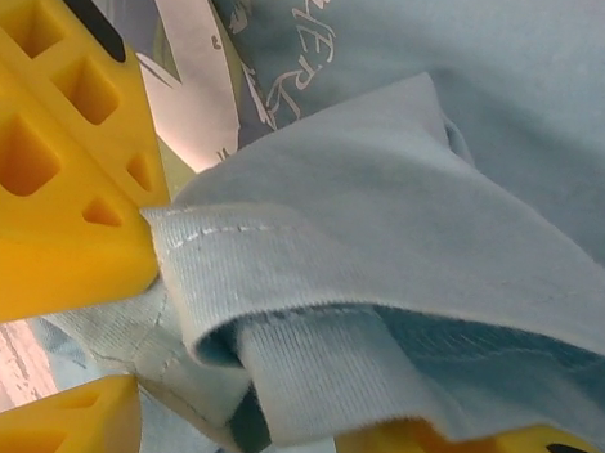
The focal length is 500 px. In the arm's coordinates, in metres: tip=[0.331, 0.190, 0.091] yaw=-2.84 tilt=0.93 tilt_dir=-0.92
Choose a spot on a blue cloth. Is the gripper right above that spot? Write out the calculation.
Blue cloth: pixel (421, 250)
Where the gripper would land: (235, 395)
Offset right in the picture ≈ 0.037 m
Offset up in the picture ≈ 0.021 m
Picture right, in the arm's axes = (cos(yaw), sin(yaw)) = (cos(-2.84), sin(-2.84)) = (-0.955, -0.297)
Picture up, in the arm's axes = (-sin(yaw), cos(yaw)) = (0.297, -0.955)
Move = offset right × picture right + offset up × picture up = 0.037 × (-0.955, -0.297) + 0.021 × (0.297, -0.955) = (-0.029, -0.031) m
New position = tip + move = (0.331, 0.190) + (-0.029, -0.031) = (0.302, 0.159) m
Length of the move = √((-0.029)² + (-0.031)²) = 0.042 m
Lined up (within 0.02 m)? 0.042 ≥ 0.02, so no
